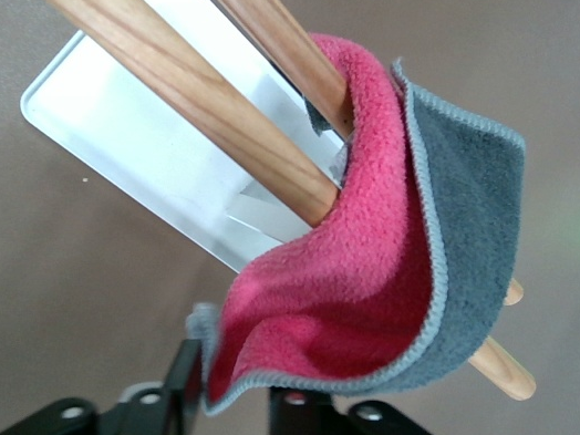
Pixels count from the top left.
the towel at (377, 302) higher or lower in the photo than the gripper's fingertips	higher
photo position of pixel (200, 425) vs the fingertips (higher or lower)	lower
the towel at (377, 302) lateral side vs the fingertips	right
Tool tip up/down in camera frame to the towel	up
